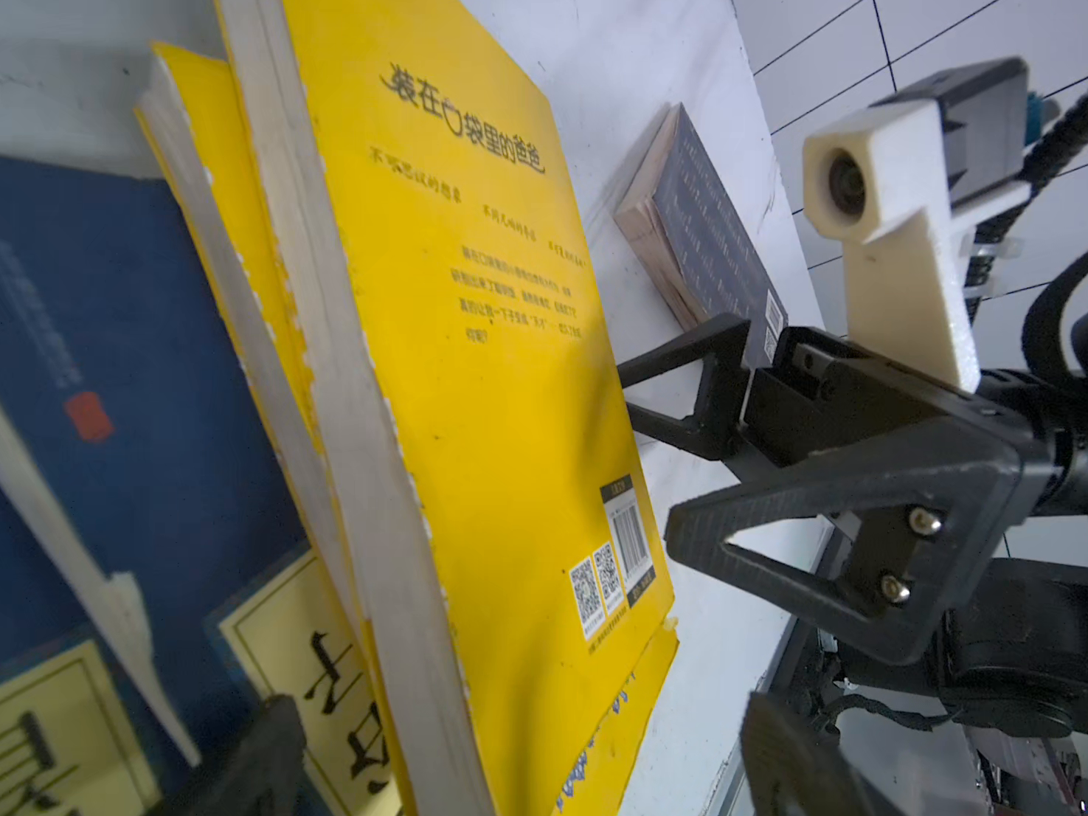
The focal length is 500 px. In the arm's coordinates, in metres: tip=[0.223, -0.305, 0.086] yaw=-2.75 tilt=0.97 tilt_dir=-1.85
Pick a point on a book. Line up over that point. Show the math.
Book: pixel (678, 219)
Where the gripper would land: (496, 712)
Error right in the image: about 0.175 m
Error up in the image: about 0.209 m
Image right, in the arm's axes = (cos(yaw), sin(yaw)) = (cos(-2.75), sin(-2.75)) = (-0.924, -0.382)
Image up, in the arm's axes = (-sin(yaw), cos(yaw)) = (0.382, -0.924)
Move = error right * image right + error up * image up = 0.175 * (-0.924, -0.382) + 0.209 * (0.382, -0.924) = (-0.082, -0.260) m
New position = tip + move = (0.223, -0.305) + (-0.082, -0.260) = (0.141, -0.565) m
Distance to move = sqrt((-0.082)^2 + (-0.260)^2) = 0.273 m
Lined up before moving (within 0.02 m)? 0.273 >= 0.02, so no
